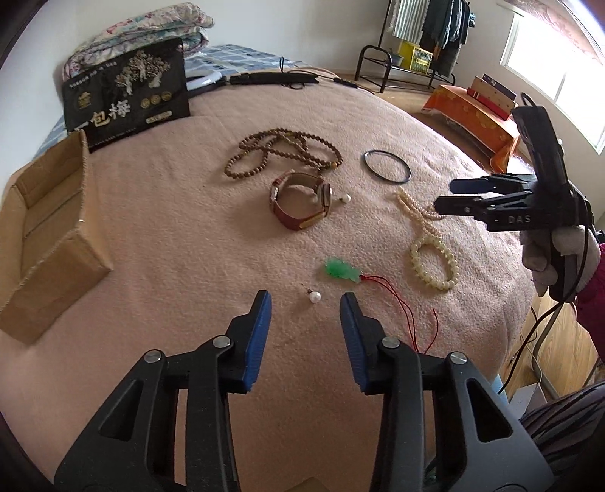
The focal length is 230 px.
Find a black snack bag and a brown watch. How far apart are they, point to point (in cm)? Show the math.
Black snack bag: at (135, 91), depth ≈ 24.9 cm
Brown watch: at (293, 178), depth ≈ 22.8 cm
Offset across the image ≈ 32.1 cm
Depth offset = 24.9 - 22.8 = 2.1 cm
Total distance = √(offset across the image² + depth offset²) = √(32.1² + 2.1²) = 32.2 cm
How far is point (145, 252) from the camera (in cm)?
17.5
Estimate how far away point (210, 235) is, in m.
0.194
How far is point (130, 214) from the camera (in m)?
0.196
